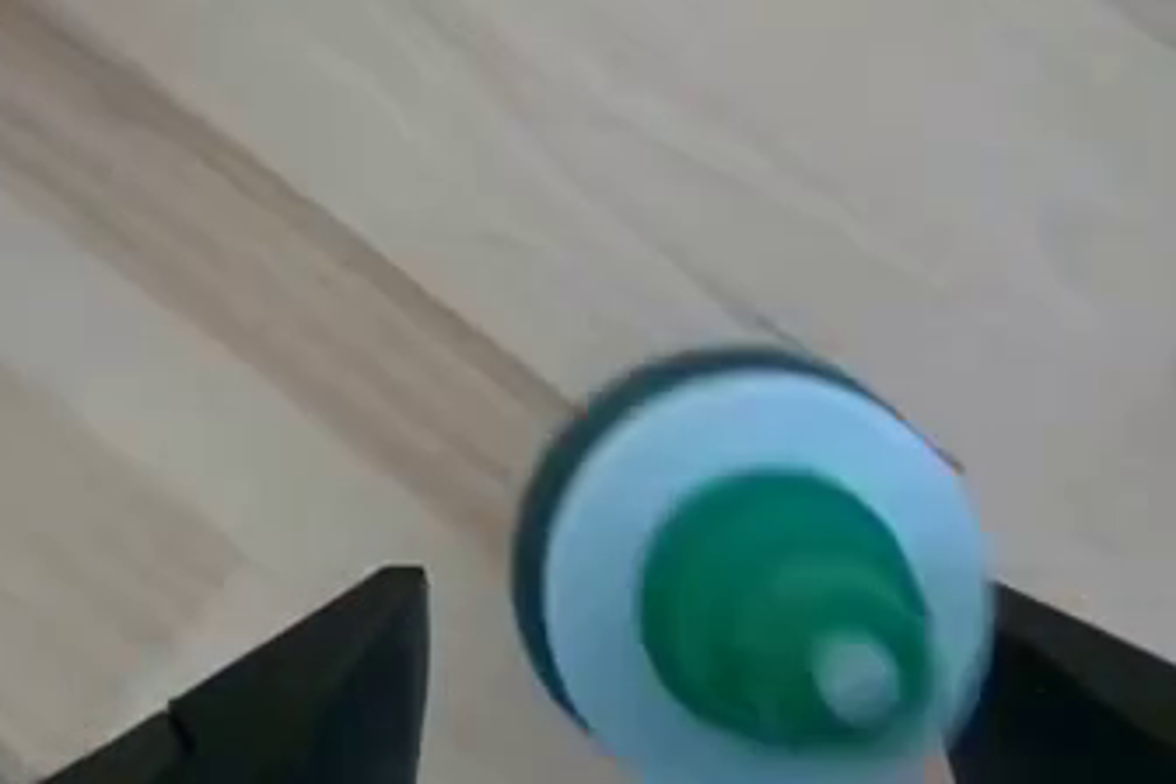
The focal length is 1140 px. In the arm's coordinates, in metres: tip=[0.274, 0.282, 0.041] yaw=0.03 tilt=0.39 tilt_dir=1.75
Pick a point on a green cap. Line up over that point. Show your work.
Green cap: pixel (785, 638)
Where the gripper would land: (692, 619)
Offset right in the picture: about 0.004 m
Offset up in the picture: about 0.006 m
Picture right, in the arm's axes = (cos(yaw), sin(yaw)) = (cos(0.03), sin(0.03)) = (1.000, 0.030)
Picture up, in the arm's axes = (-sin(yaw), cos(yaw)) = (-0.030, 1.000)
Move = offset right * picture right + offset up * picture up = 0.004 * (1.000, 0.030) + 0.006 * (-0.030, 1.000) = (0.004, 0.006) m
Goal = tip + move = (0.274, 0.282) + (0.004, 0.006) = (0.278, 0.288) m
Distance to move = sqrt(0.004^2 + 0.006^2) = 0.007 m
Lined up already (within 0.02 m)? 0.007 < 0.02, so yes
